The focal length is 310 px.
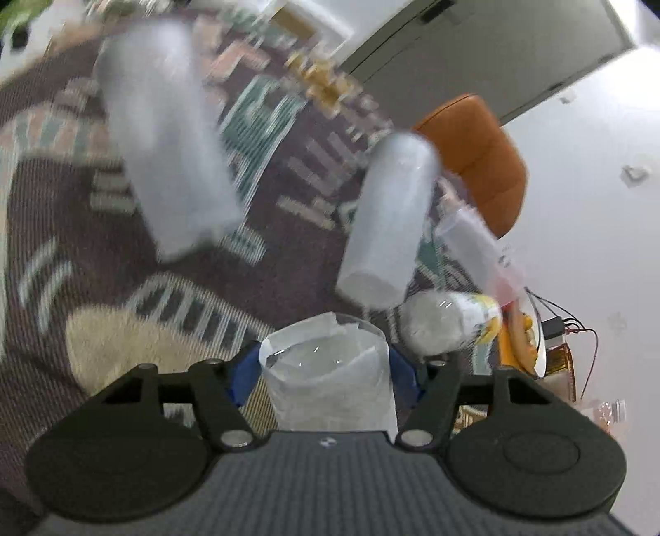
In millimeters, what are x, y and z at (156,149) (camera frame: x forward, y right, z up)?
(140, -94, 70)

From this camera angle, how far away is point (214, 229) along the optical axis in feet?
0.505

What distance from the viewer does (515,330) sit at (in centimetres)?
51.9

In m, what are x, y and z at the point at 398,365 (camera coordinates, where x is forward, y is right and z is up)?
(0.118, 0.029, -0.036)

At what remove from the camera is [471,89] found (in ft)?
4.440

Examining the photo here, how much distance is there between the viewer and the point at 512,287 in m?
0.392

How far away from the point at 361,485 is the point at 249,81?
0.357 metres

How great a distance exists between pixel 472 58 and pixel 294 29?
96.2cm

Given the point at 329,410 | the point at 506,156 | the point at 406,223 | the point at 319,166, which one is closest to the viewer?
the point at 329,410

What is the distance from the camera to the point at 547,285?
891 mm

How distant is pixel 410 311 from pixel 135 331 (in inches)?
9.05

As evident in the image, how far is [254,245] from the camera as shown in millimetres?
221

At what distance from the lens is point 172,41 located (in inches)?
5.30

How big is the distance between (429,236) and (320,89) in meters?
0.255

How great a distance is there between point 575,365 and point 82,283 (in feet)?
3.837

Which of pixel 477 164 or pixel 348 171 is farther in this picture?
pixel 477 164

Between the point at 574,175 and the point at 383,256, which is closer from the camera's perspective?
the point at 383,256

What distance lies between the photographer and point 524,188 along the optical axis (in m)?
0.801

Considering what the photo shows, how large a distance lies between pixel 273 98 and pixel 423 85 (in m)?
1.536

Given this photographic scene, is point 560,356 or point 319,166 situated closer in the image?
point 319,166

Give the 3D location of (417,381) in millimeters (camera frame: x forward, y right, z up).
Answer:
(96, 30, -36)

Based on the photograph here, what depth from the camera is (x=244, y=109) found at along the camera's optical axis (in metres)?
0.260

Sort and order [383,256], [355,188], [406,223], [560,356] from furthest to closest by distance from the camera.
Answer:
[560,356]
[355,188]
[406,223]
[383,256]
